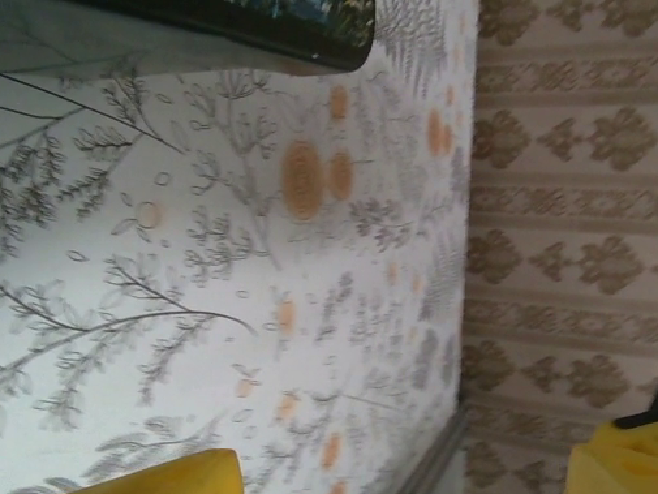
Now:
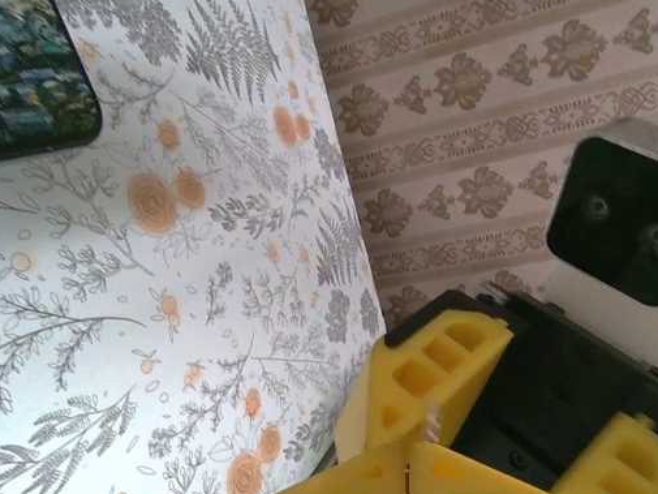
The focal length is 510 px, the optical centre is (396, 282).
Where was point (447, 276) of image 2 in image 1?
[538, 344]
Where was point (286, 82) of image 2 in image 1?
[446, 85]
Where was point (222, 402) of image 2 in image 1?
[303, 446]
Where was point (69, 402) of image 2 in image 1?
[148, 423]
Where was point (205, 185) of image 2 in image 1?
[354, 175]
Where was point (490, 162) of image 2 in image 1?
[626, 234]
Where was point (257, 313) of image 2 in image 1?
[361, 341]
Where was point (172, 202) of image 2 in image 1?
[321, 186]
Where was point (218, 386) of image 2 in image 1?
[305, 425]
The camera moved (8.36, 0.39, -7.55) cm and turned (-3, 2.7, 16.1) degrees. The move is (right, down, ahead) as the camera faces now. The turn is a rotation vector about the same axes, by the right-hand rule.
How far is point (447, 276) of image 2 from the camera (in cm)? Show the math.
In image 1: (538, 344)
Lens distortion: small
Without the rotation = (538, 344) rotated by (3, -2.7, -16.1) degrees = (520, 279)
Disparity in x = 520 − 447 = 73 px
Pixels from centre = 520 − 396 = 124 px
Depth = (focal length × move right − pixels from centre × move ahead) / disparity = (510 × 8.36 − 124 × (-7.55)) / 73 = (4263.6 − (-936.2)) / 73 = 5199.8 / 73 = 71.2 cm
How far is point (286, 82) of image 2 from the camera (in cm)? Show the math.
In image 1: (446, 85)
Lens distortion: small
Without the rotation = (446, 85) rotated by (3, -2.7, -16.1) degrees = (361, 51)
Disparity in x = 361 − 286 = 75 px
Pixels from centre = 361 − 396 = -35 px
Depth = (focal length × move right − pixels from centre × move ahead) / disparity = (510 × 8.36 − (-35) × (-7.55)) / 75 = (4263.6 − 264.25) / 75 = 3999.35 / 75 = 53.3 cm
